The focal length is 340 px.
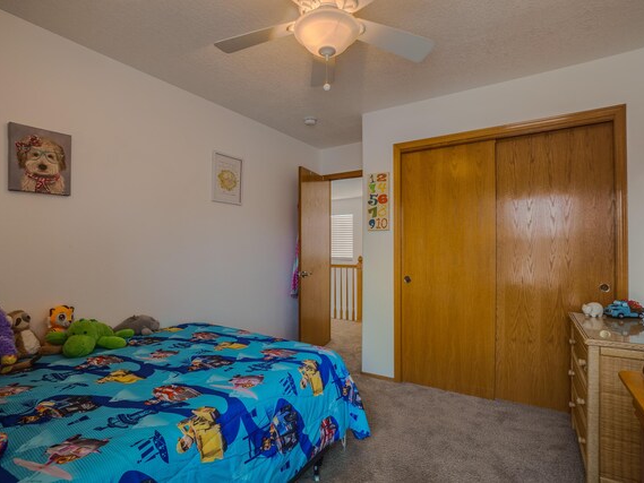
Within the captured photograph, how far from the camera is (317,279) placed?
12.9 feet

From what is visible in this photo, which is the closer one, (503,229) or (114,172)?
(114,172)

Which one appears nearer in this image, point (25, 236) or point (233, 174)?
point (25, 236)

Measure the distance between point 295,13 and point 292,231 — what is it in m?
2.35

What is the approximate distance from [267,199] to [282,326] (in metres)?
1.37

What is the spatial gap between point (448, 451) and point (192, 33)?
9.41 ft

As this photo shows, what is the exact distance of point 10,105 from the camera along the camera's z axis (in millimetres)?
1823

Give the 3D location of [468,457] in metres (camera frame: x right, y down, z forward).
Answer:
(0.83, 1.22, 1.91)

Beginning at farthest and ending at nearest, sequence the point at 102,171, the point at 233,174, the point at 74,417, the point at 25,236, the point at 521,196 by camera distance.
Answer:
the point at 233,174, the point at 521,196, the point at 102,171, the point at 25,236, the point at 74,417

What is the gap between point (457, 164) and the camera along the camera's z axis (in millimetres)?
2851

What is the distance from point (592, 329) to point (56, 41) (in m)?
3.43

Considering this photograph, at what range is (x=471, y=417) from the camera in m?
2.38

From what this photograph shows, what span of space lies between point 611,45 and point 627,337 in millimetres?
1804

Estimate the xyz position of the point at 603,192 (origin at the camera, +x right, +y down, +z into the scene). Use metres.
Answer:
(1.97, -0.34, 2.36)

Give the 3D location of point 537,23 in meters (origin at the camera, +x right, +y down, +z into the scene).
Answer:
(1.20, -1.22, 1.89)

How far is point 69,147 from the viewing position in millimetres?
2038

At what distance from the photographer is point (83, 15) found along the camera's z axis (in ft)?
6.01

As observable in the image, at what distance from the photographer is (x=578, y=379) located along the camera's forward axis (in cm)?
193

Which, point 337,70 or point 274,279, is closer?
point 337,70

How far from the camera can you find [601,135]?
7.76 ft

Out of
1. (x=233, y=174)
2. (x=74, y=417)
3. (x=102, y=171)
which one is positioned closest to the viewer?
(x=74, y=417)

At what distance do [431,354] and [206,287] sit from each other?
2025 mm

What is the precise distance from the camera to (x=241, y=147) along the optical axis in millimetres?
3228
